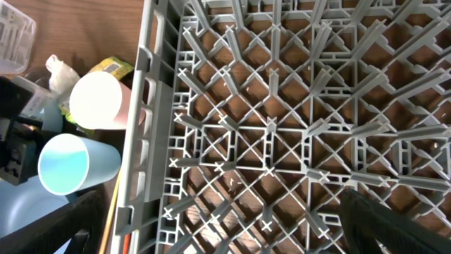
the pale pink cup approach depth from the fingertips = 21 centimetres
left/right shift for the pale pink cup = 16 centimetres left
